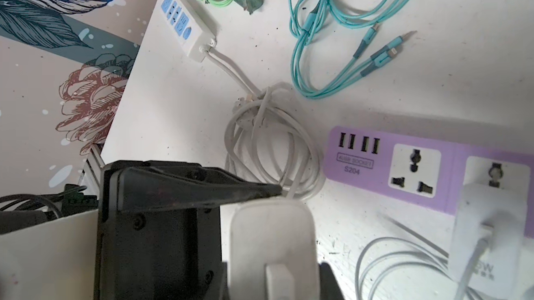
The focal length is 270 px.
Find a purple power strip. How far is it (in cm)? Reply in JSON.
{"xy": [355, 166], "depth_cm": 24.3}
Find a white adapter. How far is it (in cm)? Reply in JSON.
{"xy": [491, 209], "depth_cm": 14.3}
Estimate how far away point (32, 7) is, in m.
0.55
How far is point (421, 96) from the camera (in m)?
0.25
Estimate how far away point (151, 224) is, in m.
0.15
